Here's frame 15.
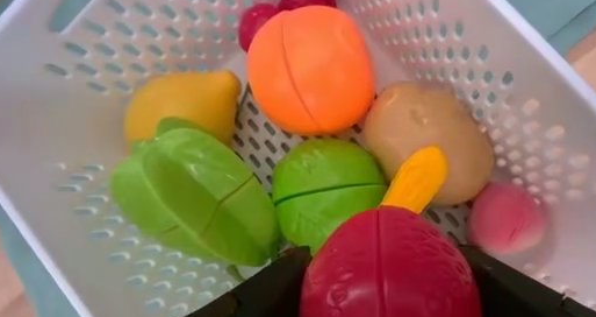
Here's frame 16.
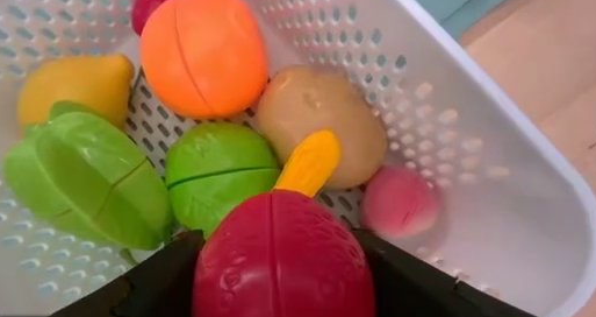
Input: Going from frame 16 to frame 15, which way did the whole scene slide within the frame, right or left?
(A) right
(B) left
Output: (A) right
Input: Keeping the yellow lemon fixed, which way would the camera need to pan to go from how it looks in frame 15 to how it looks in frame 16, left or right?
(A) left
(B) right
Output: (B) right
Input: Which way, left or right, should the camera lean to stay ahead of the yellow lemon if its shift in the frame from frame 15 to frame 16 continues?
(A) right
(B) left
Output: (B) left
